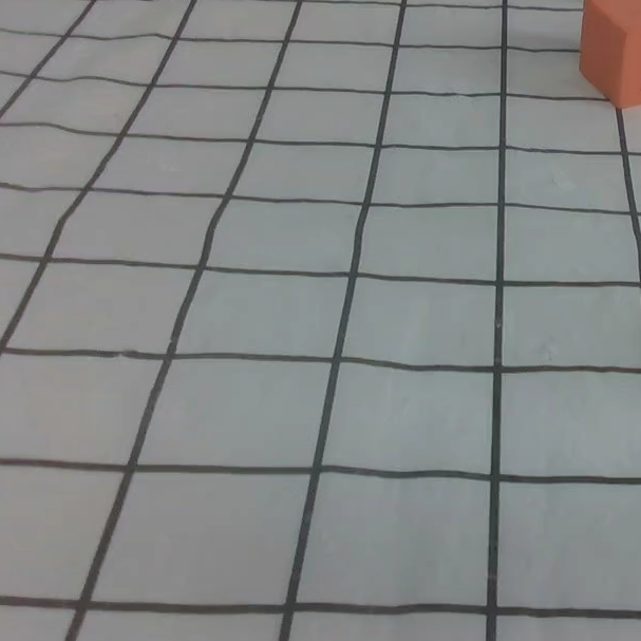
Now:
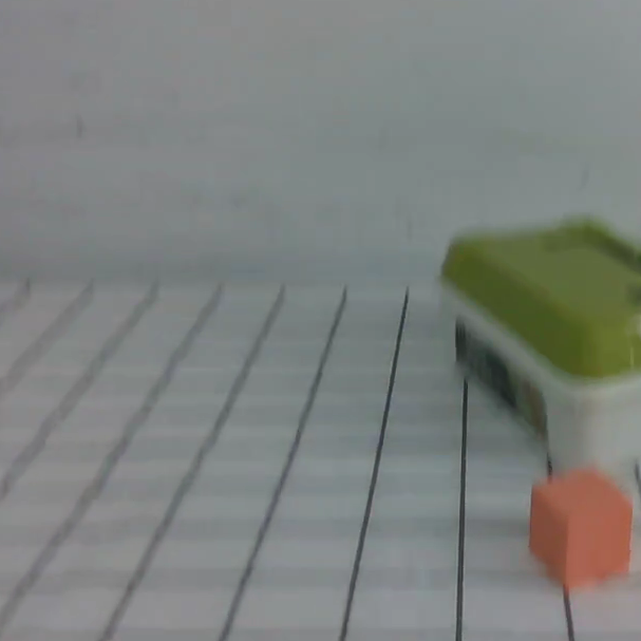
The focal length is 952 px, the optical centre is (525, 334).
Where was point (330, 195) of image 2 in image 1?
out of view
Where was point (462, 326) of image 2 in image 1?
out of view
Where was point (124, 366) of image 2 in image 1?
out of view
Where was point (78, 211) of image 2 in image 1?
out of view
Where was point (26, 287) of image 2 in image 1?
out of view
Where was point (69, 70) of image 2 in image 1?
out of view
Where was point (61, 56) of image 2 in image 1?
out of view
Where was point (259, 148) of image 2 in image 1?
out of view
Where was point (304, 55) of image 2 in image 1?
out of view
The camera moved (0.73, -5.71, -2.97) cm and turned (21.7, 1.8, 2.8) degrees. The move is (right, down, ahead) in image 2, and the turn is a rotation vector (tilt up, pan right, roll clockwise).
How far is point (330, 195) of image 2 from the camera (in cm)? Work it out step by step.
Same point in image 1: out of view, so can't triangulate
Depth ≈ 74.6 cm
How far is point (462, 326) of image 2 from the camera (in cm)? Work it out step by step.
Same point in image 1: out of view, so can't triangulate
Depth ≈ 60.0 cm
